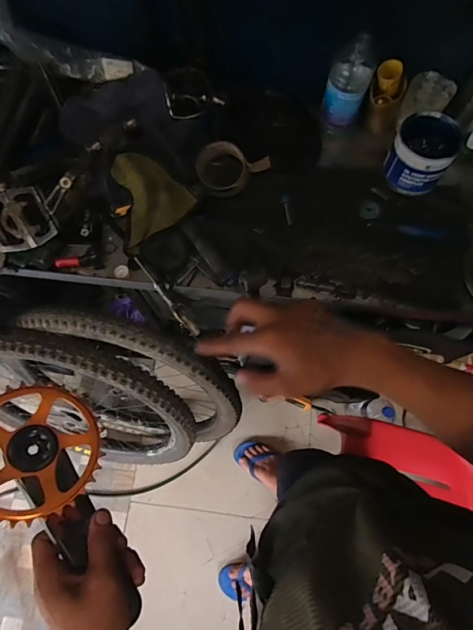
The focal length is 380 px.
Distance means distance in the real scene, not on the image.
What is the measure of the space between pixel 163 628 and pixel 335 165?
1432 mm

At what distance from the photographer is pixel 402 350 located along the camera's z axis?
37.6cm

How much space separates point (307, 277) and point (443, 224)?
10.26 inches

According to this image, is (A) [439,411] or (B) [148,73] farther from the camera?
(B) [148,73]

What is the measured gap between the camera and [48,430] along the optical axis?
377 millimetres

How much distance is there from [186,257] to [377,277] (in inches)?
12.43

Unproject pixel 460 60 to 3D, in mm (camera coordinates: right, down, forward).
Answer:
(356, -404, 604)

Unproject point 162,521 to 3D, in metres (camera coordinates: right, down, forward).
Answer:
(-0.251, 0.704, 1.297)

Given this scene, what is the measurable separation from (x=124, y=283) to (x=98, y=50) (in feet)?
1.376

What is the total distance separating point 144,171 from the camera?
0.594 metres

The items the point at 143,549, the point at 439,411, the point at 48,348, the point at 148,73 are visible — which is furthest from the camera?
the point at 143,549

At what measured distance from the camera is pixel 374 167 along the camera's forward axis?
0.704 m

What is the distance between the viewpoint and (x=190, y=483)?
1316mm

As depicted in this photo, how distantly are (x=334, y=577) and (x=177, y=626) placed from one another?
1.204m

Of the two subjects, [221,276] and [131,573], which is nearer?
[131,573]

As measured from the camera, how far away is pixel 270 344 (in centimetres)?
36.7

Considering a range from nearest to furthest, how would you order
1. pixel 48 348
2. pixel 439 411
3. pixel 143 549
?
pixel 439 411, pixel 48 348, pixel 143 549

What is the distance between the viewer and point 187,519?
50.44 inches

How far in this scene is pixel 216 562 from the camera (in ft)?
3.998

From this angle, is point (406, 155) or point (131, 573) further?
point (406, 155)

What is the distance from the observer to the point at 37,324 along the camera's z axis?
2.753 ft

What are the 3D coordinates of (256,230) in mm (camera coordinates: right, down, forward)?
(35, -148, 668)

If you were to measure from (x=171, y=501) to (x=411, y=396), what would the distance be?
1167mm
